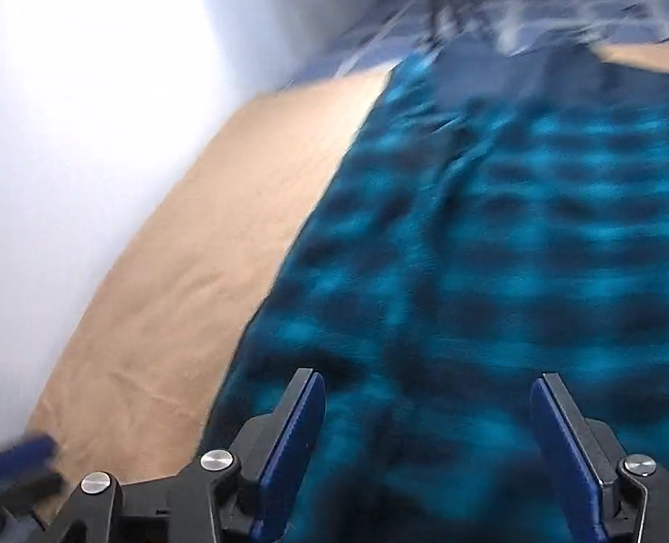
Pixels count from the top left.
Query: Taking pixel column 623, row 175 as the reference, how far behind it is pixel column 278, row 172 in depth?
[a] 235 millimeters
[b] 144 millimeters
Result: a
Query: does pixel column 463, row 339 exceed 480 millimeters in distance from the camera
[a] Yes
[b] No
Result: b
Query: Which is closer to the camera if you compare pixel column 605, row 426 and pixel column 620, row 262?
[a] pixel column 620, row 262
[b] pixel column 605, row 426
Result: b
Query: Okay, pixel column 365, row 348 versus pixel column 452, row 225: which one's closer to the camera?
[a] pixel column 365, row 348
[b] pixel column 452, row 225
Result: a
